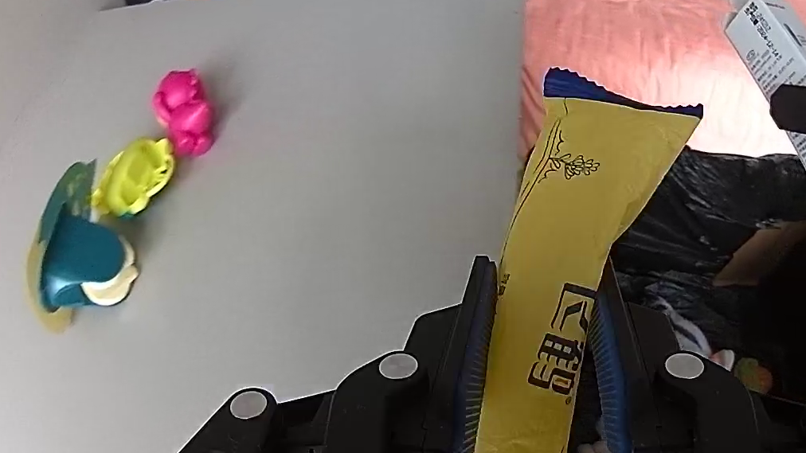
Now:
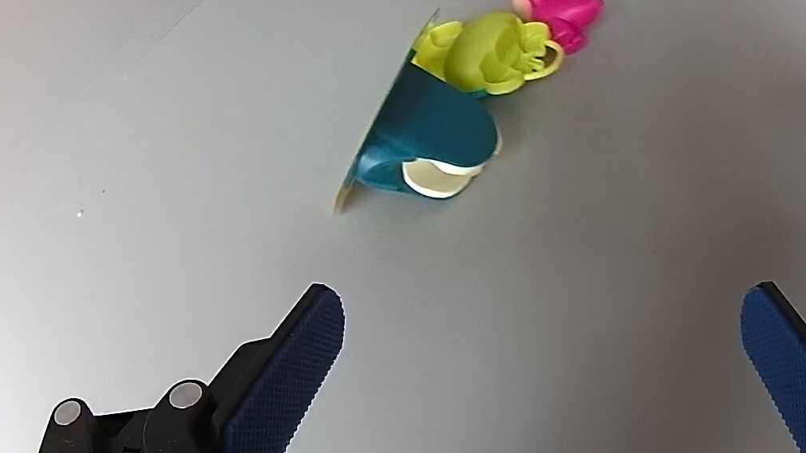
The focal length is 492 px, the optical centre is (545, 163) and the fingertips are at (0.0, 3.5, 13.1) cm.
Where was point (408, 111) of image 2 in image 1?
[62, 248]
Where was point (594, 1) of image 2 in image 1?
[203, 105]
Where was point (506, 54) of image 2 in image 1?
[140, 176]
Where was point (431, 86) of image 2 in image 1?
[72, 225]
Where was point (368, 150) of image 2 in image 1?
[48, 282]
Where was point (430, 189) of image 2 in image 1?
[104, 299]
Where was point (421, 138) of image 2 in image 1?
[75, 266]
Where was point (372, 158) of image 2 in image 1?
[55, 286]
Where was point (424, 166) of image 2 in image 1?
[94, 284]
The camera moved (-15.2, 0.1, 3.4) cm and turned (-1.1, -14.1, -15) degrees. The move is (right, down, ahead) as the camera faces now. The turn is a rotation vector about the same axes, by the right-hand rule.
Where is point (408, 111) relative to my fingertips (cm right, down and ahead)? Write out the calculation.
Match in image 1: (62, 248)
Lens distortion: too large to triangulate
Depth by eye: about 17.3 cm
Right of the camera: about -5.0 cm
Down from the camera: about -1.9 cm
Offset = (right, down, depth) - fingertips = (-5.0, -1.9, 17.3) - (0.0, 3.5, 13.1) = (-5.0, -5.4, 4.2) cm
Between the fingers? no
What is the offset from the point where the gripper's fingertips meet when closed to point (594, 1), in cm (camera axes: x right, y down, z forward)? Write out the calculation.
Match in image 1: (203, 105)
Lens distortion: too large to triangulate
Depth by eye: about 25.1 cm
Right of the camera: about 2.6 cm
Down from the camera: about -8.6 cm
Offset = (right, down, depth) - fingertips = (2.6, -8.6, 25.1) - (0.0, 3.5, 13.1) = (2.6, -12.1, 12.0) cm
Between the fingers? no
